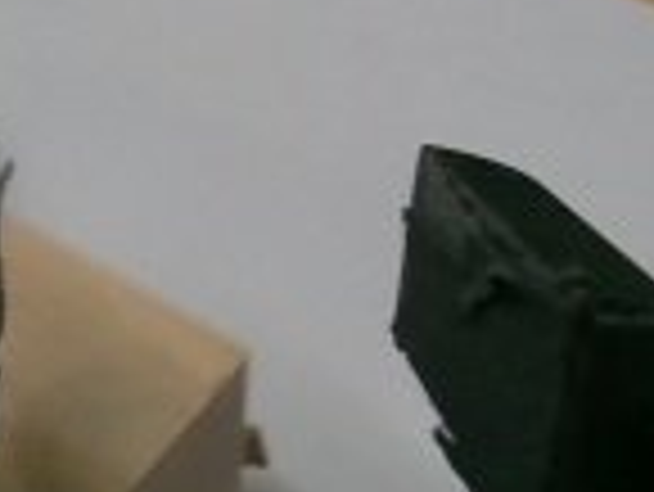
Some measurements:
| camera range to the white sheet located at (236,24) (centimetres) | 37.5 |
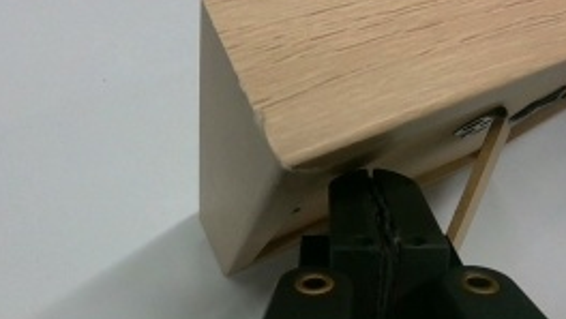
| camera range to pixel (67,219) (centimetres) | 18.2 |
